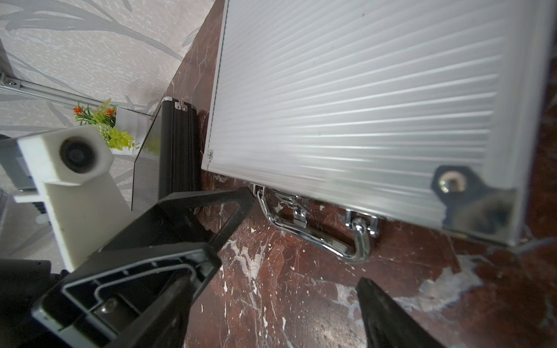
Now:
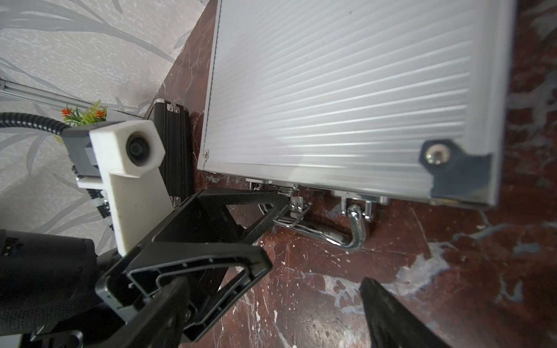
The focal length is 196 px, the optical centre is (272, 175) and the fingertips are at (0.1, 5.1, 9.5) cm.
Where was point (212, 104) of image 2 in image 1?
[218, 103]
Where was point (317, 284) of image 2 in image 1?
[329, 292]
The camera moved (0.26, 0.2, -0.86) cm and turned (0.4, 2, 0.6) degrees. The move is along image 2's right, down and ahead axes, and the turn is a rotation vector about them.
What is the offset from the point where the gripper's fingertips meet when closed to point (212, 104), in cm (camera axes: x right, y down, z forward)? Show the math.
In image 1: (218, 103)
Lens distortion: small
With the camera's turn undone = (218, 103) rotated by (-0.4, -2, -0.6) degrees = (210, 104)
Disparity in x = 210 - 212 = -2 px, too small to triangulate
Estimated depth ~ 21.7 cm
Right of the camera ~ -6.6 cm
Down from the camera ~ -7.3 cm
From the fingertips = (right, down, depth) - fingertips = (-6.6, -7.3, 21.7) - (0.1, 5.1, 9.5) = (-6.7, -12.4, 12.2) cm
Between the fingers? no
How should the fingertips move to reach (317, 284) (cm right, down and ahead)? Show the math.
In image 1: (329, 292)
Lens distortion: small
With the camera's turn undone = (329, 292) rotated by (-0.4, -2, -0.6) degrees = (323, 292)
Disparity in y = 292 - 284 = 8 px, too small to triangulate
Estimated depth ~ 16.3 cm
Right of the camera ~ 3.8 cm
Down from the camera ~ 8.5 cm
From the fingertips = (right, down, depth) - fingertips = (3.8, 8.5, 16.3) - (0.1, 5.1, 9.5) = (3.7, 3.4, 6.8) cm
Between the fingers? no
